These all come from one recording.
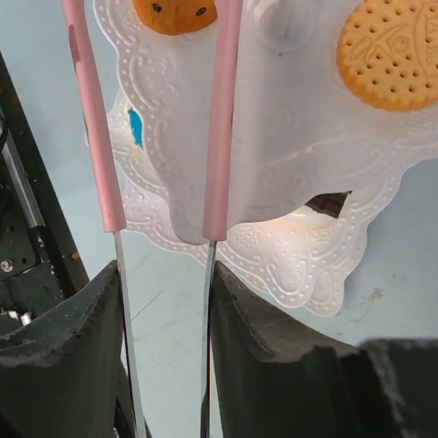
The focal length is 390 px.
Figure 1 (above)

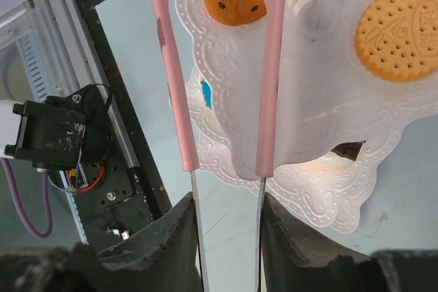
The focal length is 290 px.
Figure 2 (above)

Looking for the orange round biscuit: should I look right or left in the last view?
Right
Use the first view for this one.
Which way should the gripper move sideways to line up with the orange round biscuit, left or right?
Right
